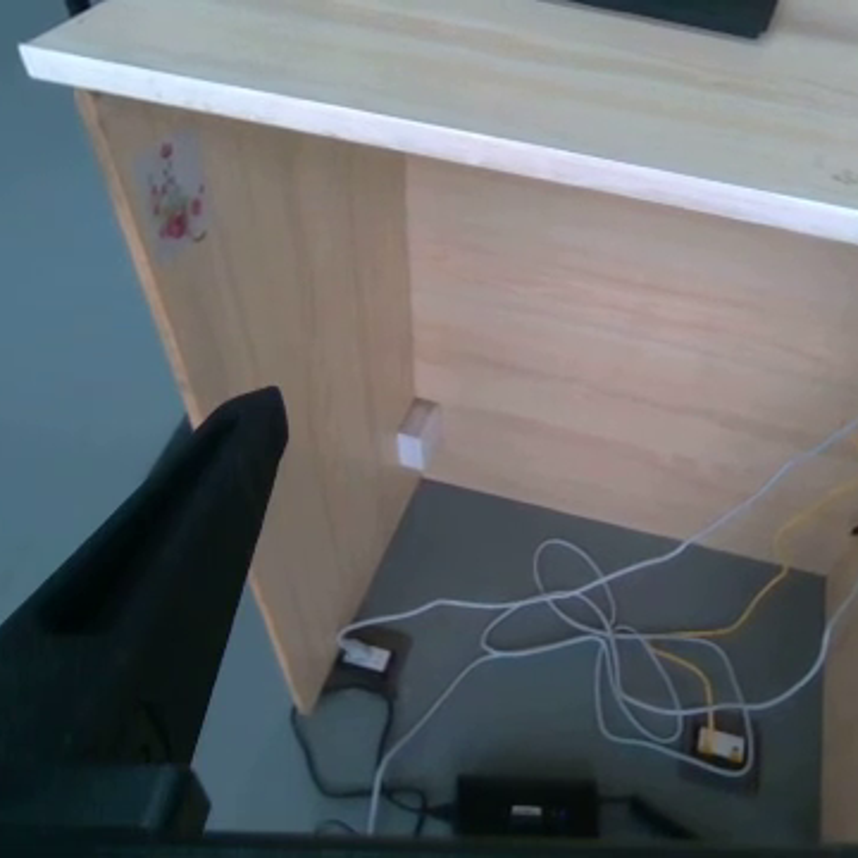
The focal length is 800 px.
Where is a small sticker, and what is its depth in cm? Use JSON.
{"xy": [168, 168], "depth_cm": 53.7}
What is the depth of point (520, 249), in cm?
100.9
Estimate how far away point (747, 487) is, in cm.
122.4
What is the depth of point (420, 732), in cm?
114.1
